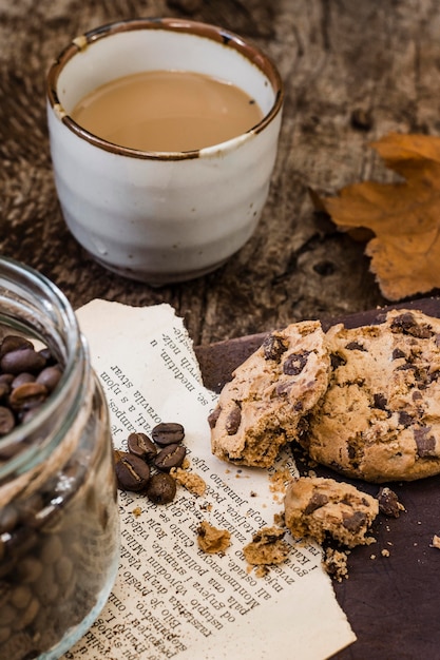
Compute the depth of the cookie crumb at pixel (329, 511) in camera coordinates. (in centimetres) -> approximately 42.0 cm
Along the viewing direction, how far away is the pile of coffee beans at pixel (152, 462) in centimetres? -> approximately 44.5 cm
Find the depth of the printed book page. (in centimetres) -> approximately 42.7 cm
Tell me the distance from the viewpoint to the white ceramic mug at pixel (161, 186). (in centimetres) -> approximately 48.2 cm
What distance is the roasted coffee bean at pixel (27, 395) from the camera at in centimetres? -> approximately 36.7 cm
The surface at (161, 501) and the surface at (215, 234): which is further from the camera? -> the surface at (215, 234)
